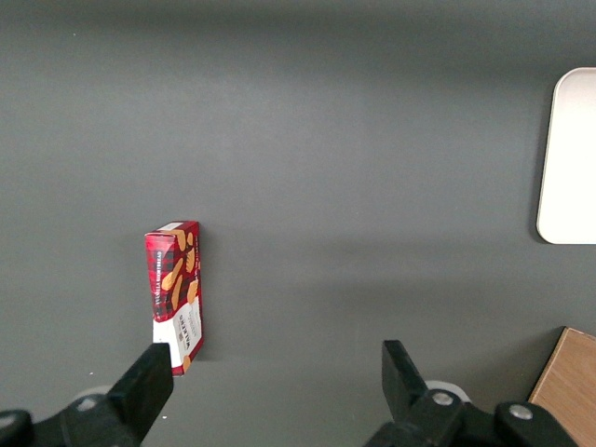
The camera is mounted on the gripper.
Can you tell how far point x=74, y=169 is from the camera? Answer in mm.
About 528 mm.
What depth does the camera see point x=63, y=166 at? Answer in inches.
I'd estimate 20.8 in.
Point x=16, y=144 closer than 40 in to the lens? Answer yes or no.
Yes
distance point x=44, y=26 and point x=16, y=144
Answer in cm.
It comes to 17.0 cm.
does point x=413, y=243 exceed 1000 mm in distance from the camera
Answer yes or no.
No
